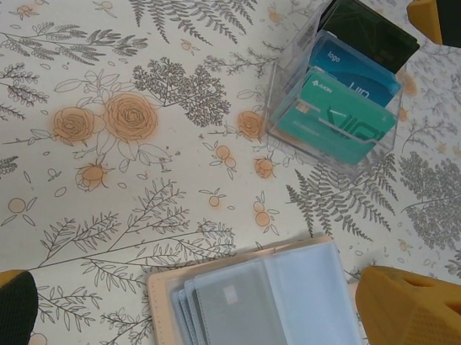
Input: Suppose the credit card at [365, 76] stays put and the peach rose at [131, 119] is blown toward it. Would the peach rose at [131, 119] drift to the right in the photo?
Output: Yes
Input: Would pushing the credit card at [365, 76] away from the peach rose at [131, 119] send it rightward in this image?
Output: Yes
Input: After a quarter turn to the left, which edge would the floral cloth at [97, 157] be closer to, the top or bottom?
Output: Bottom
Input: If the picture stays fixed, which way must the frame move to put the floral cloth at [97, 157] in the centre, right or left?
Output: Left
